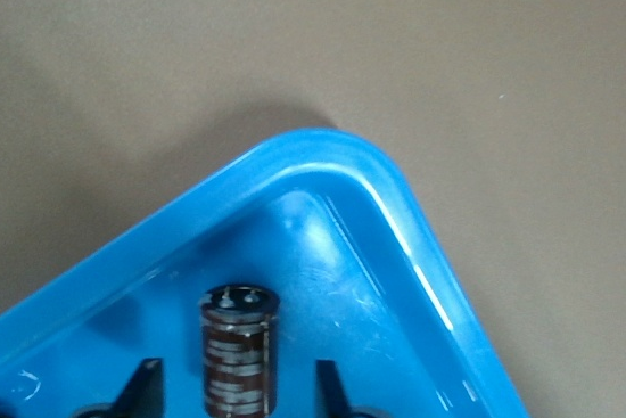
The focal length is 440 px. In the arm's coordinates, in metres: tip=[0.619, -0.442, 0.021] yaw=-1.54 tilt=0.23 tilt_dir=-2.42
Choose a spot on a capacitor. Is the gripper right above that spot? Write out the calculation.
Capacitor: pixel (239, 350)
Spot straight below the gripper: (237, 397)
Error right in the image ~ 0.001 m
Error up in the image ~ 0.025 m
Image right, in the arm's axes = (cos(yaw), sin(yaw)) = (cos(-1.54), sin(-1.54)) = (0.031, -1.000)
Image up, in the arm's axes = (-sin(yaw), cos(yaw)) = (1.000, 0.031)
Move = error right * image right + error up * image up = 0.001 * (0.031, -1.000) + 0.025 * (1.000, 0.031) = (0.025, 0.000) m
Goal = tip + move = (0.619, -0.442) + (0.025, 0.000) = (0.644, -0.442) m
Distance to move = sqrt(0.025**2 + 0.000**2) = 0.025 m
Lined up (within 0.02 m)? 0.025 >= 0.02, so no
